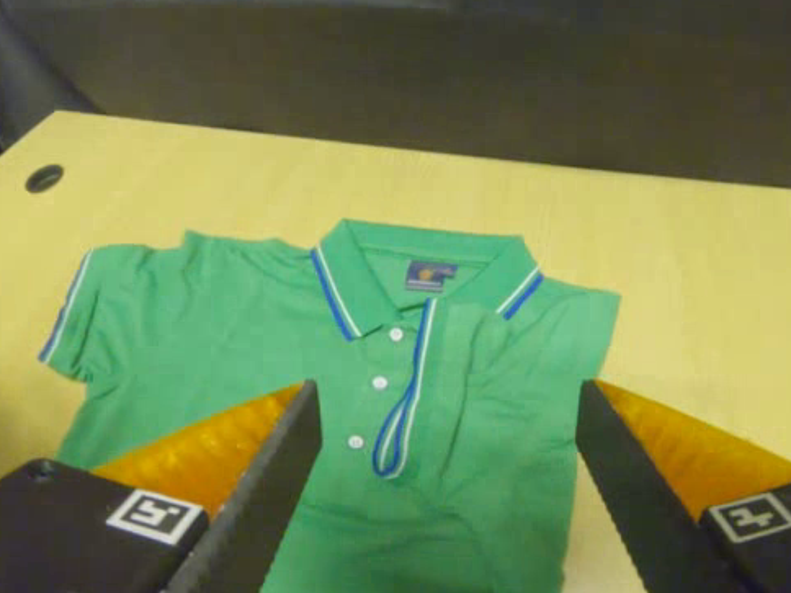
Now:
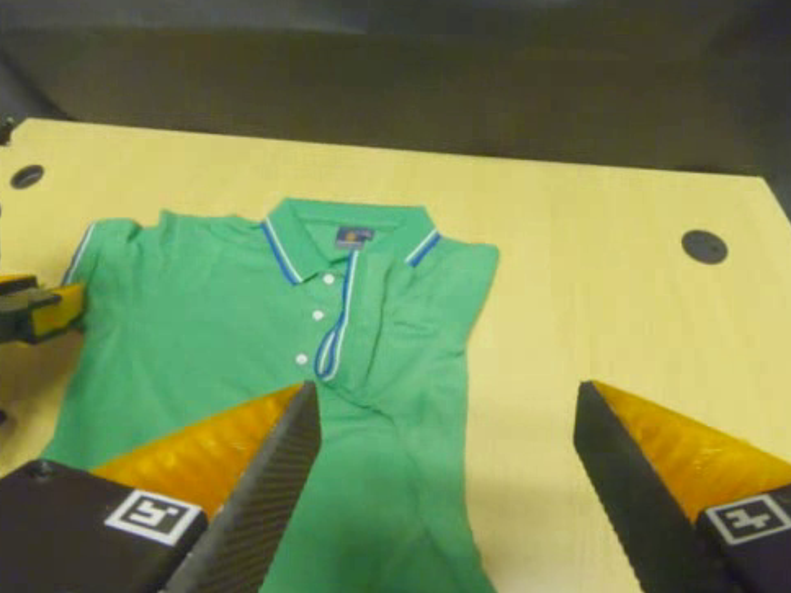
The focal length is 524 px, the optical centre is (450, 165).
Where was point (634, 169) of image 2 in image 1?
[772, 189]
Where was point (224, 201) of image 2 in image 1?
[268, 221]
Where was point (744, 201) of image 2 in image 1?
out of view
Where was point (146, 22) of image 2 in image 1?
out of view
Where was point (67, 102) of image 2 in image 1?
[101, 95]
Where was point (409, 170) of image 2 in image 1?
[504, 186]
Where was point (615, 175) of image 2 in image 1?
[751, 197]
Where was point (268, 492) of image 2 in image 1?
on the gripper
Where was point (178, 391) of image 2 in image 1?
hidden
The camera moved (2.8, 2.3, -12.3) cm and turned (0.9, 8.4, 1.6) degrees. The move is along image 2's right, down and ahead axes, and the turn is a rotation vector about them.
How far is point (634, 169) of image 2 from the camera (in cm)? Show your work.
Match in image 1: (772, 189)
Lens distortion: too large to triangulate
Depth by eye ≈ 63.5 cm
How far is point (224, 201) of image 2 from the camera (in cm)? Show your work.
Match in image 1: (268, 221)
Lens distortion: too large to triangulate
Depth by eye ≈ 54.4 cm
